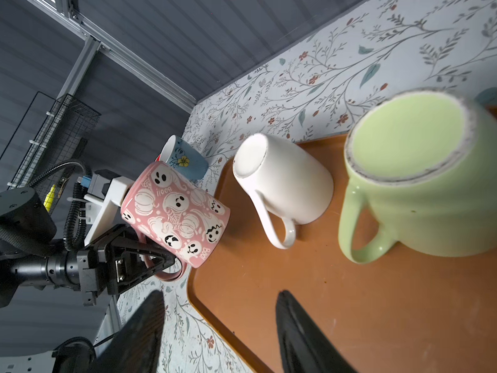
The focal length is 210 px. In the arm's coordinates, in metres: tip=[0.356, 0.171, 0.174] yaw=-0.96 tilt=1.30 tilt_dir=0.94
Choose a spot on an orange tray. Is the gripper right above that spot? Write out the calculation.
Orange tray: pixel (414, 311)
Going straight down, the gripper lands at: (363, 333)
Gap right in the image ≈ 0.041 m
Gap up in the image ≈ 0.010 m
Image right, in the arm's axes = (cos(yaw), sin(yaw)) = (cos(-0.96), sin(-0.96)) = (0.574, -0.819)
Image up, in the arm's axes = (-sin(yaw), cos(yaw)) = (0.819, 0.574)
Move = gap right × image right + gap up × image up = 0.041 × (0.574, -0.819) + 0.010 × (0.819, 0.574) = (0.032, -0.028) m
New position = tip + move = (0.356, 0.171) + (0.032, -0.028) = (0.388, 0.143) m
Distance to move = √(0.032² + (-0.028)²) = 0.043 m
Lined up (within 0.02 m)? 0.043 ≥ 0.02, so no
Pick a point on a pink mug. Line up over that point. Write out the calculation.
Pink mug: pixel (170, 211)
Going straight down, the gripper lands at: (363, 333)
Gap right in the image ≈ -0.117 m
Gap up in the image ≈ 0.109 m
Image right, in the arm's axes = (cos(yaw), sin(yaw)) = (cos(-0.96), sin(-0.96)) = (0.574, -0.819)
Image up, in the arm's axes = (-sin(yaw), cos(yaw)) = (0.819, 0.574)
Move = gap right × image right + gap up × image up = -0.117 × (0.574, -0.819) + 0.109 × (0.819, 0.574) = (0.022, 0.158) m
New position = tip + move = (0.356, 0.171) + (0.022, 0.158) = (0.378, 0.329) m
Distance to move = √(0.022² + 0.158²) = 0.160 m
Already lined up (within 0.02 m)? 0.160 ≥ 0.02, so no
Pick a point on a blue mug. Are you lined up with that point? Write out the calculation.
Blue mug: pixel (180, 156)
Going straight down, the gripper lands at: (363, 333)
Gap right in the image ≈ -0.230 m
Gap up in the image ≈ 0.320 m
Image right, in the arm's axes = (cos(yaw), sin(yaw)) = (cos(-0.96), sin(-0.96)) = (0.574, -0.819)
Image up, in the arm's axes = (-sin(yaw), cos(yaw)) = (0.819, 0.574)
Move = gap right × image right + gap up × image up = -0.230 × (0.574, -0.819) + 0.320 × (0.819, 0.574) = (0.130, 0.372) m
New position = tip + move = (0.356, 0.171) + (0.130, 0.372) = (0.486, 0.543) m
Distance to move = √(0.130² + 0.372²) = 0.394 m
Lined up (within 0.02 m)? 0.394 ≥ 0.02, so no
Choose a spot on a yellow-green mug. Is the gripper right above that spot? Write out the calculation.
Yellow-green mug: pixel (437, 177)
Going straight down, the gripper lands at: (363, 333)
Gap right in the image ≈ 0.090 m
Gap up in the image ≈ 0.045 m
Image right, in the arm's axes = (cos(yaw), sin(yaw)) = (cos(-0.96), sin(-0.96)) = (0.574, -0.819)
Image up, in the arm's axes = (-sin(yaw), cos(yaw)) = (0.819, 0.574)
Move = gap right × image right + gap up × image up = 0.090 × (0.574, -0.819) + 0.045 × (0.819, 0.574) = (0.089, -0.048) m
New position = tip + move = (0.356, 0.171) + (0.089, -0.048) = (0.445, 0.123) m
Distance to move = √(0.089² + (-0.048)²) = 0.101 m
Lined up (within 0.02 m)? 0.101 ≥ 0.02, so no
